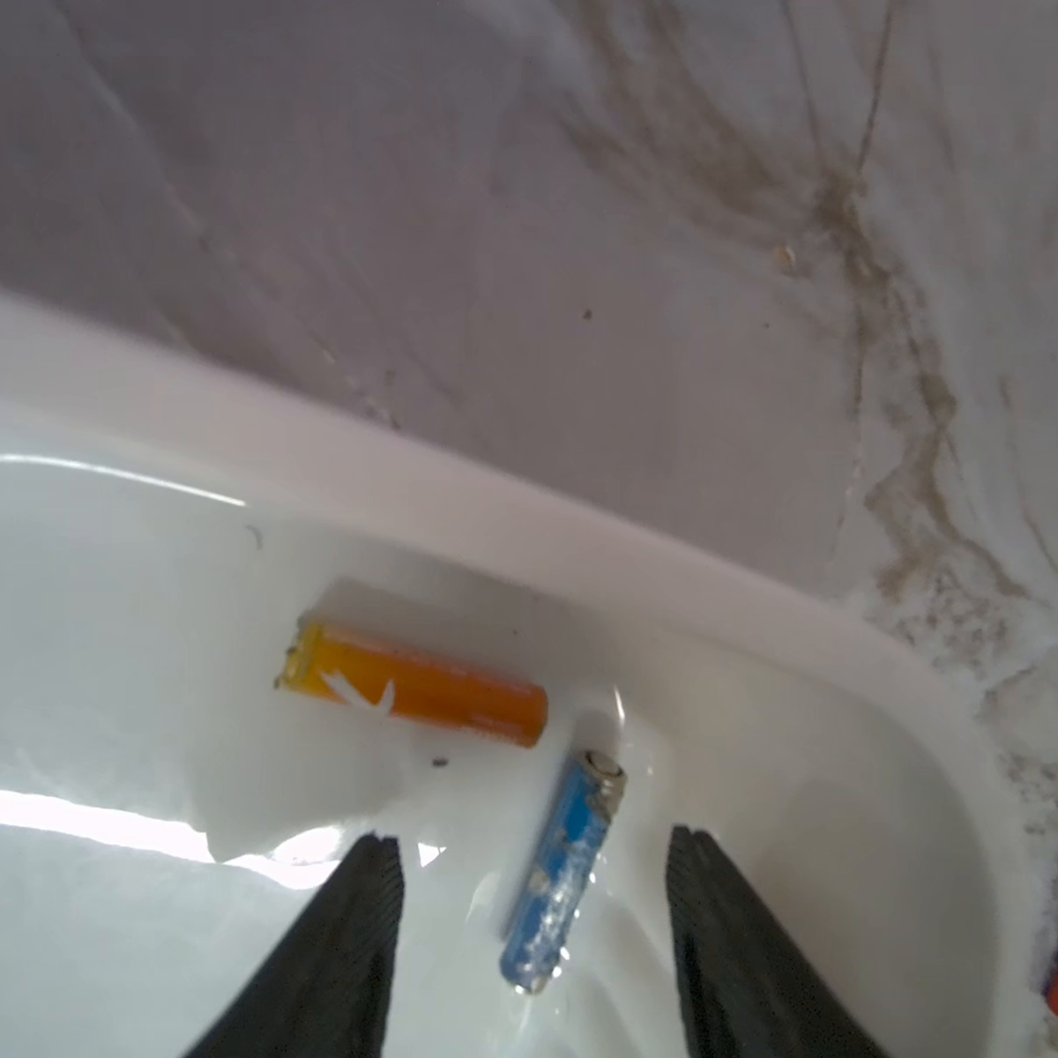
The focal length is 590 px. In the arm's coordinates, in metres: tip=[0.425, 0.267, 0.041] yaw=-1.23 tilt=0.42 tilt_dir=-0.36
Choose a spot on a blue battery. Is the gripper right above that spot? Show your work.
Blue battery: pixel (564, 869)
Where the gripper would land: (514, 796)
Error right in the picture ≈ 0.010 m
Error up in the picture ≈ -0.014 m
Picture right, in the arm's axes = (cos(yaw), sin(yaw)) = (cos(-1.23), sin(-1.23)) = (0.334, -0.942)
Picture up, in the arm's axes = (-sin(yaw), cos(yaw)) = (0.942, 0.334)
Move = error right · picture right + error up · picture up = 0.010 · (0.334, -0.942) + (-0.014) · (0.942, 0.334) = (-0.010, -0.014) m
Target = tip + move = (0.425, 0.267) + (-0.010, -0.014) = (0.415, 0.253) m
Distance to move = √((-0.010)² + (-0.014)²) = 0.017 m
Lined up (within 0.02 m)? 0.017 < 0.02, so yes
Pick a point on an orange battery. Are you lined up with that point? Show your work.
Orange battery: pixel (417, 693)
Where the gripper would land: (514, 796)
Error right in the picture ≈ -0.018 m
Error up in the picture ≈ 0.023 m
Picture right, in the arm's axes = (cos(yaw), sin(yaw)) = (cos(-1.23), sin(-1.23)) = (0.334, -0.942)
Picture up, in the arm's axes = (-sin(yaw), cos(yaw)) = (0.942, 0.334)
Move = error right · picture right + error up · picture up = -0.018 · (0.334, -0.942) + 0.023 · (0.942, 0.334) = (0.016, 0.025) m
Target = tip + move = (0.425, 0.267) + (0.016, 0.025) = (0.441, 0.292) m
Distance to move = √(0.016² + 0.025²) = 0.030 m
Lined up (within 0.02 m)? 0.030 ≥ 0.02, so no
